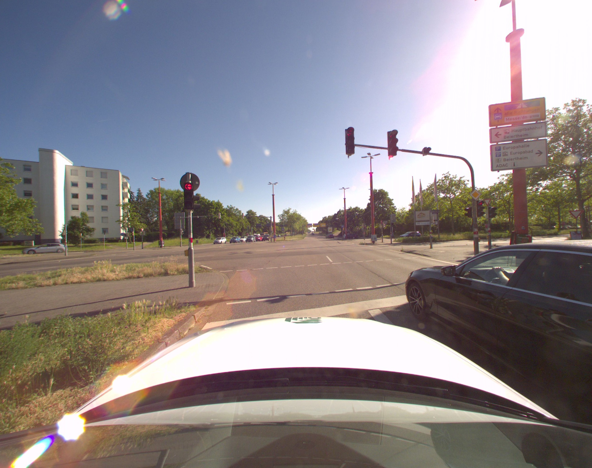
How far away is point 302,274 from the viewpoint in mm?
8660

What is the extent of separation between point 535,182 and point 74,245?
246ft

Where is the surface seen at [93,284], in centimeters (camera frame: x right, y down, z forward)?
(-741, 181, 793)

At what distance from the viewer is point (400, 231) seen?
65.5 metres

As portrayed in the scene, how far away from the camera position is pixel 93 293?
6358mm

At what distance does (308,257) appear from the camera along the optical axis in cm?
1465

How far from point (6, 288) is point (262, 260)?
971cm

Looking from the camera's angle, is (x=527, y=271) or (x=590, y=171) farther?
(x=590, y=171)

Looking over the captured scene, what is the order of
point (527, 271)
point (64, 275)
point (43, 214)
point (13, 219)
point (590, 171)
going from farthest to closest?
point (43, 214), point (13, 219), point (590, 171), point (64, 275), point (527, 271)

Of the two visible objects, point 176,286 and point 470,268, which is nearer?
point 470,268

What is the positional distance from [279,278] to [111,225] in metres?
67.3

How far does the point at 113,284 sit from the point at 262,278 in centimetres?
509

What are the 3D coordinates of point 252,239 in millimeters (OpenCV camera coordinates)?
(-11004, 1609, 50840)

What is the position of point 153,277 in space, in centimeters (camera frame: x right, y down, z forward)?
(-591, 178, 894)

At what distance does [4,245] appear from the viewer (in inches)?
1725

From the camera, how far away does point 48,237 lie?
4753cm

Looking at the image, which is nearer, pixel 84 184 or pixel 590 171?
pixel 590 171

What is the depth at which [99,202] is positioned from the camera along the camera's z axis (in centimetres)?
5503

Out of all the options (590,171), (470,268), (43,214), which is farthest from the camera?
(43,214)

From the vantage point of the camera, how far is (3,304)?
18.4 feet

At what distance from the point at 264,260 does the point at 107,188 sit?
6436 cm

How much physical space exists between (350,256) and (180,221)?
37.6m

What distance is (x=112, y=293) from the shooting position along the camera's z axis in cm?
639
